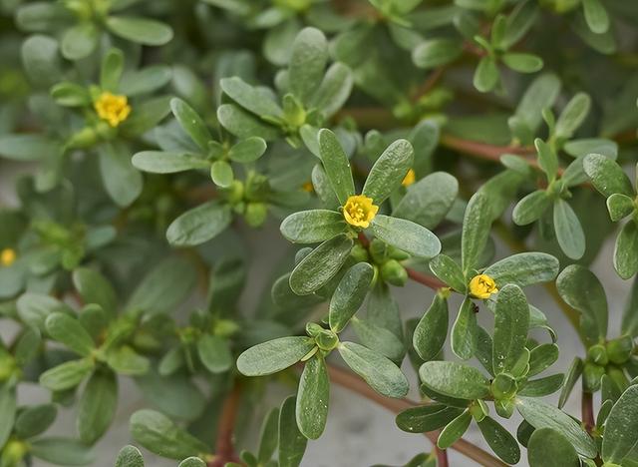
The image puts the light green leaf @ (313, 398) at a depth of 32.9 centimetres.
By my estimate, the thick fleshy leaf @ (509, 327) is 32.6 centimetres from the camera.
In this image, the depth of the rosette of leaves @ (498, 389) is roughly 32.7 centimetres.
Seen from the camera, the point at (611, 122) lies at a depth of 41.2 centimetres.
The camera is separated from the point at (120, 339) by 38.0 centimetres.
